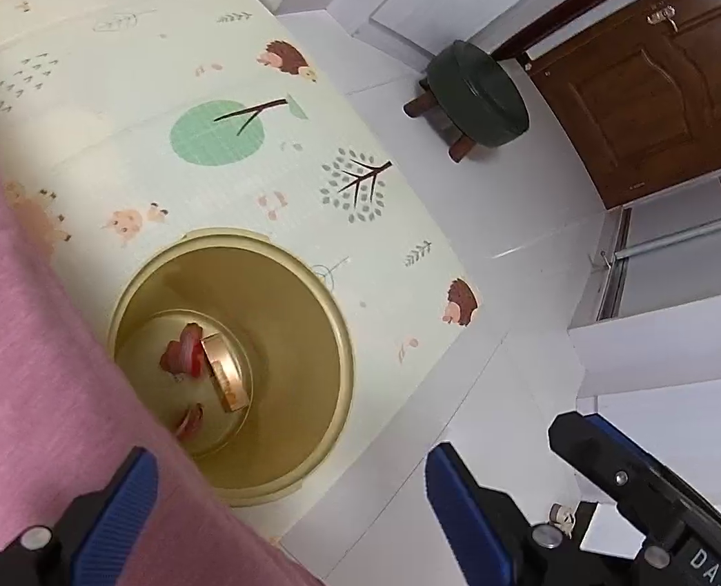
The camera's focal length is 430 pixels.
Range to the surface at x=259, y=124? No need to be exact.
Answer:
~33 in
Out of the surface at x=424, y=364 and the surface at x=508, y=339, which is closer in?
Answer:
the surface at x=424, y=364
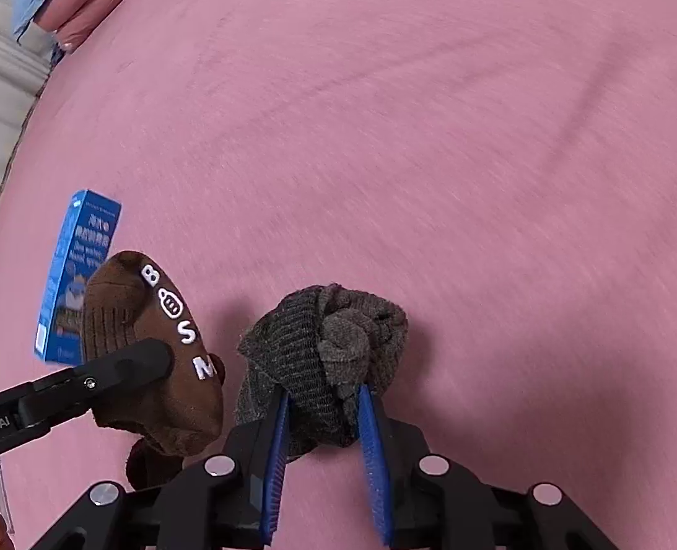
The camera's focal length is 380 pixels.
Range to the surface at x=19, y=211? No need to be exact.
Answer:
~26 in
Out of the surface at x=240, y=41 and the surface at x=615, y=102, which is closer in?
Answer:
the surface at x=615, y=102
